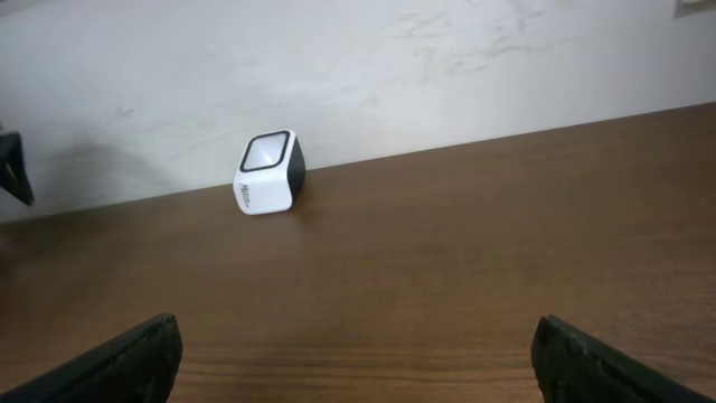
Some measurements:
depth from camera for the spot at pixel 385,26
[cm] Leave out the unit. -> 53.7
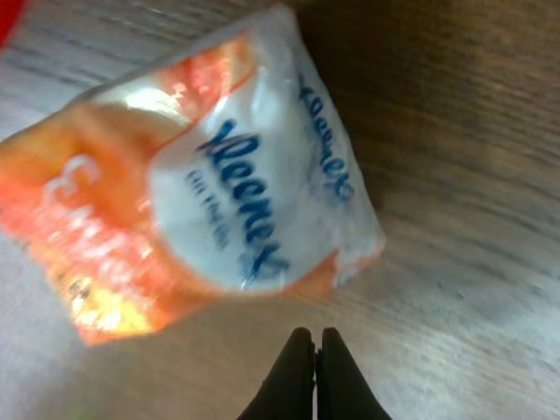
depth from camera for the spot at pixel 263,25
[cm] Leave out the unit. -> 6.1
